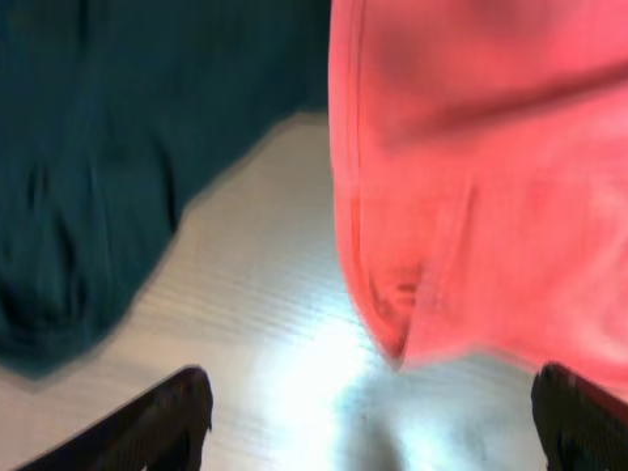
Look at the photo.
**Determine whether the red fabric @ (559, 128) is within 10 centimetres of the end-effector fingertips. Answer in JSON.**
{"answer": false}

